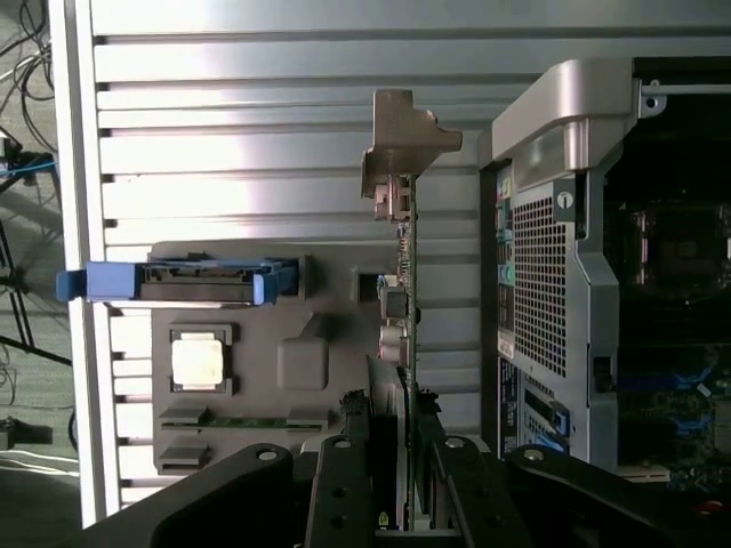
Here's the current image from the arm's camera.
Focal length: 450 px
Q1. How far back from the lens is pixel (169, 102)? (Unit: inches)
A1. 15.6 inches

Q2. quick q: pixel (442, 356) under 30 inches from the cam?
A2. yes

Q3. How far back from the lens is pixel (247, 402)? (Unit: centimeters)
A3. 40.3 centimeters

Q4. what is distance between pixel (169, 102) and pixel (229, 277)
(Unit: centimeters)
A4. 23.6 centimeters

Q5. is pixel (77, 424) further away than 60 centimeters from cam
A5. no

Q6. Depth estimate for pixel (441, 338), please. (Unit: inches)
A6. 16.1 inches

